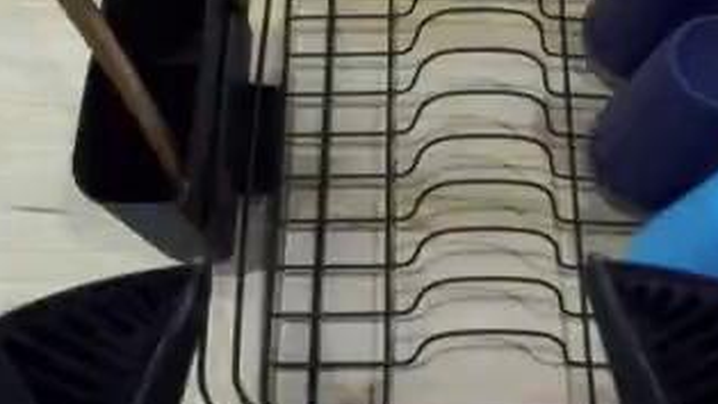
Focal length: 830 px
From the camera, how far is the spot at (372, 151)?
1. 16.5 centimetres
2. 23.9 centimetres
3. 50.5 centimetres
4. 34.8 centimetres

3.

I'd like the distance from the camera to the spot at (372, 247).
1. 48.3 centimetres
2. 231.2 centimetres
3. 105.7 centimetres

1.

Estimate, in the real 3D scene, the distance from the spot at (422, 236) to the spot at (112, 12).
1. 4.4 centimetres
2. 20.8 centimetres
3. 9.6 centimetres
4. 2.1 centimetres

2.

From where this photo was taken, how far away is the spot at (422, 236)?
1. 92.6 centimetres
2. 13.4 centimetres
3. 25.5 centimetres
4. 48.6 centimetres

4.

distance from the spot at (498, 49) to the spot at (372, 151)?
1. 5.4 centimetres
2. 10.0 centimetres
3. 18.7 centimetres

2.

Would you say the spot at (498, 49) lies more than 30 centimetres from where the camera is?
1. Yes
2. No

1.

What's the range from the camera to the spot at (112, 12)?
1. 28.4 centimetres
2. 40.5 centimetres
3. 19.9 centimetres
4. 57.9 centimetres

2.

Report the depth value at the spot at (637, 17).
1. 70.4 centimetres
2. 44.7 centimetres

2.

